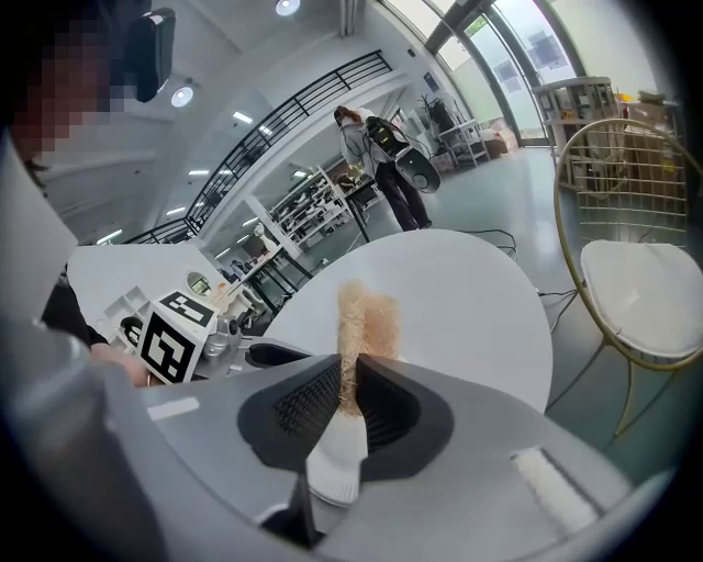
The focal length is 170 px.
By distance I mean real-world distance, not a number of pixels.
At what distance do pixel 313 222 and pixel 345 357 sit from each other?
501.3cm

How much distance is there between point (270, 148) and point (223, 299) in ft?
12.458

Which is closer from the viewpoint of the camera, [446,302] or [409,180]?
[446,302]

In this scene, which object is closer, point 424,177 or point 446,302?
point 446,302

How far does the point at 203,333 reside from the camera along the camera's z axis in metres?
0.136

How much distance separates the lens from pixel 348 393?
0.331ft

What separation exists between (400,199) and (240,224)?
5.558m

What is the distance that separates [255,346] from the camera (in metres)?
0.183

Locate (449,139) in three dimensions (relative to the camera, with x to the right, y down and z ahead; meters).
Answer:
(1.949, -2.677, 2.452)

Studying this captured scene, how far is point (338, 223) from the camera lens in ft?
15.587

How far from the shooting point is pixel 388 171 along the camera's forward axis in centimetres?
138.2

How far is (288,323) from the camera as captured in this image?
14.64 inches

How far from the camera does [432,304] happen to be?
0.626 ft

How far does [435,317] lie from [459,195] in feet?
7.671

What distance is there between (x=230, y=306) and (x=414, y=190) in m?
3.679

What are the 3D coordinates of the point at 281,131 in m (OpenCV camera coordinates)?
(-1.917, -3.979, 3.530)

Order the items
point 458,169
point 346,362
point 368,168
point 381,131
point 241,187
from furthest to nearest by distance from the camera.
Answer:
point 241,187 → point 458,169 → point 368,168 → point 381,131 → point 346,362

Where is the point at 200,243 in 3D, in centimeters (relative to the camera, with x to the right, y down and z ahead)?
(-522.2, -110.7, 453.7)

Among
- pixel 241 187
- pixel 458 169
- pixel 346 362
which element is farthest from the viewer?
pixel 241 187

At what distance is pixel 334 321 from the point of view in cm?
28.6

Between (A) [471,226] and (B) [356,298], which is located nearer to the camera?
(B) [356,298]

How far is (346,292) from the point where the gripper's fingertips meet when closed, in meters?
0.042

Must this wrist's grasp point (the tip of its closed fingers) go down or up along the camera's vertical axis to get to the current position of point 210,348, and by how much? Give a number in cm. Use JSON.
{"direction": "down", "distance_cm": 2.2}

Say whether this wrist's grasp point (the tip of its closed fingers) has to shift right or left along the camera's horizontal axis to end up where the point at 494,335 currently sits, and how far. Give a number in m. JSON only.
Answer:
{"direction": "right", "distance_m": 0.139}

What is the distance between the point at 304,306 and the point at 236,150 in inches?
234.68

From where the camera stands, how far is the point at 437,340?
155mm

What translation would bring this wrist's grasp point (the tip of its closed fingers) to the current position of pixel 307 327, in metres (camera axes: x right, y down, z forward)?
(-0.082, 0.053, 0.214)
